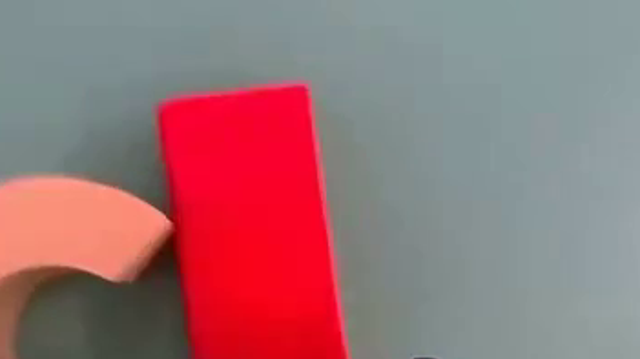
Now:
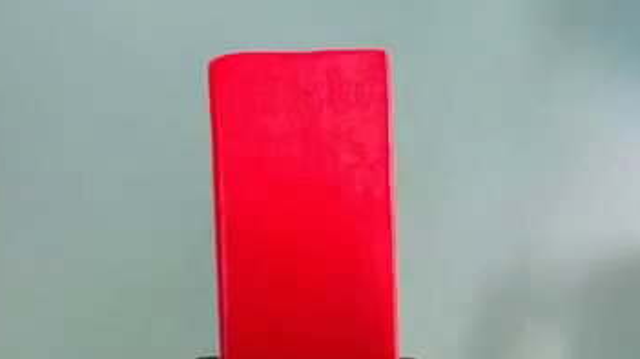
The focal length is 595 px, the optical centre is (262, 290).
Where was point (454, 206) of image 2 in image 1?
out of view
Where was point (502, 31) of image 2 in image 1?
out of view
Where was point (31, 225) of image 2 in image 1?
hidden
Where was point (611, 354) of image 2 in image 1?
out of view
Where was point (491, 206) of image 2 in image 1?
out of view
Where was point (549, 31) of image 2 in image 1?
out of view
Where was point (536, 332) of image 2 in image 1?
out of view
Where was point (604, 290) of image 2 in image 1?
out of view
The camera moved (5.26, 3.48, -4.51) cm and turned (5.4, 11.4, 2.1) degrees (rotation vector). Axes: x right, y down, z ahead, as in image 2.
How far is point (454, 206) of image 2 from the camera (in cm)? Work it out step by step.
Match in image 1: out of view, so can't triangulate
Depth ≈ 20.4 cm
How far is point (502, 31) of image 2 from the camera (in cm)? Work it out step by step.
Match in image 1: out of view, so can't triangulate
Depth ≈ 21.4 cm
